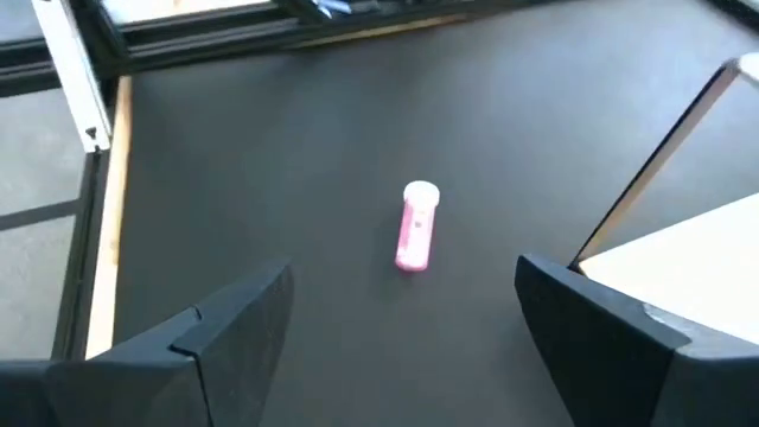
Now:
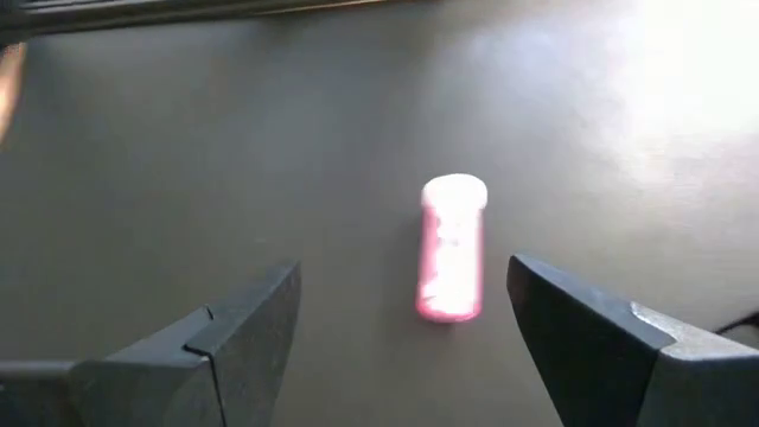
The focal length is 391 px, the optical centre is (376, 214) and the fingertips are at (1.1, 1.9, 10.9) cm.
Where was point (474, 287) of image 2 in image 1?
[427, 251]
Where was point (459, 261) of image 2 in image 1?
[420, 235]
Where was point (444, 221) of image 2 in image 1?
[415, 210]
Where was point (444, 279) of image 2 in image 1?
[411, 245]
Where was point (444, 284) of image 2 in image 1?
[410, 248]
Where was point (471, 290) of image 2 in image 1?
[426, 252]
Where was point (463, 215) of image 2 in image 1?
[425, 207]
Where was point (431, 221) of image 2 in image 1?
[408, 209]
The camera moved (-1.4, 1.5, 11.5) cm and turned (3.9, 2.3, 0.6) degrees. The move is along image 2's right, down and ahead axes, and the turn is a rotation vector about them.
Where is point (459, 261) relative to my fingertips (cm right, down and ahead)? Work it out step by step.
Same point in image 1: (420, 235)
Lens distortion: small
With the camera's turn undone = (420, 235) rotated by (-3.9, -2.3, -0.6) degrees = (405, 261)
Parallax in x = 405 − 459 = -54 px
Pixels from centre = 405 − 376 = 29 px
Depth = (focal length × move right − pixels from centre × move ahead) / parallax = (391 × (-1.4) − 29 × 11.5) / (-54) = (-547.4 − 333.5) / (-54) = -880.9 / (-54) = 16.3 cm
Right of the camera = (x − centre x) × depth / focal length = (459 − 376) × 16.3 / 391 = 3.5 cm
Down from the camera = (y − centre y) × depth / focal length = (261 − 214) × 16.3 / 391 = 2.0 cm
From the fingertips = (right, down, depth) − fingertips = (3.5, 2.0, 16.3) − (1.1, 1.9, 10.9) = (2.4, 0.1, 5.4) cm
Between the fingers? no
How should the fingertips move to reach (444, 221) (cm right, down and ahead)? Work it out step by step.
Same point in image 1: (415, 210)
Lens distortion: small
With the camera's turn undone = (415, 210) rotated by (-3.9, -2.3, -0.6) degrees = (399, 236)
Parallax in x = 399 − 444 = -45 px
Pixels from centre = 399 − 376 = 23 px
Depth = (focal length × move right − pixels from centre × move ahead) / parallax = (391 × (-1.4) − 23 × 11.5) / (-45) = (-547.4 − 264.5) / (-45) = -811.9 / (-45) = 18.0 cm
Right of the camera = (x − centre x) × depth / focal length = (444 − 376) × 18.0 / 391 = 3.1 cm
Down from the camera = (y − centre y) × depth / focal length = (221 − 214) × 18.0 / 391 = 0.3 cm
From the fingertips = (right, down, depth) − fingertips = (3.1, 0.3, 18.0) − (1.1, 1.9, 10.9) = (2.0, -1.6, 7.1) cm
Between the fingers? no
